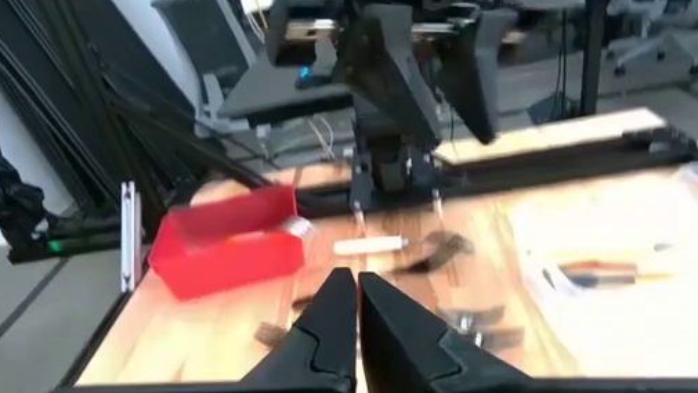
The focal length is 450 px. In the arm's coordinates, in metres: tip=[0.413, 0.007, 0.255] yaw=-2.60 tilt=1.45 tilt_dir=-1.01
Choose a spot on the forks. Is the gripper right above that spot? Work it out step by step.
Forks: at (431, 252)
Where the gripper would land: below the picture
Offset right in the picture ≈ 0.070 m
Offset up in the picture ≈ 0.357 m
Picture right, in the arm's axes = (cos(yaw), sin(yaw)) = (cos(-2.60), sin(-2.60)) = (-0.857, -0.516)
Picture up, in the arm's axes = (-sin(yaw), cos(yaw)) = (0.516, -0.857)
Move = offset right × picture right + offset up × picture up = 0.070 × (-0.857, -0.516) + 0.357 × (0.516, -0.857) = (0.124, -0.342) m
Goal = tip + move = (0.413, 0.007) + (0.124, -0.342) = (0.537, -0.335) m
Distance to move = √(0.124² + (-0.342)²) = 0.364 m
Lined up (within 0.02 m)? 0.364 ≥ 0.02, so no
